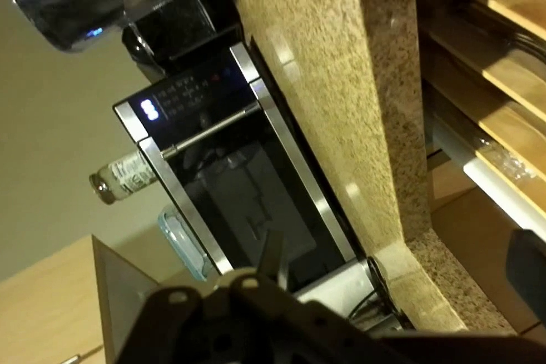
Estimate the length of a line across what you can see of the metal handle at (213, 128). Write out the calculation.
Real size: about 20.2 cm
Opposite edges: (162, 156), (258, 104)
Apparent size = sqrt((258 - 162)^2 + (156 - 104)^2) = 109 px
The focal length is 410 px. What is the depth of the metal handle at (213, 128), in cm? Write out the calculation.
Distance = focal length * real size / apparent size = 410 * 20.2 / 109 = 76.0 cm
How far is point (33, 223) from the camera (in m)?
1.595
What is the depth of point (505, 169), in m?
0.377
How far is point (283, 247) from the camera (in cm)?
13.7
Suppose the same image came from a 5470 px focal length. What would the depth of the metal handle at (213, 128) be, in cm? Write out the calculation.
Distance = focal length * real size / apparent size = 5470 * 20.2 / 109 = 1013.7 cm
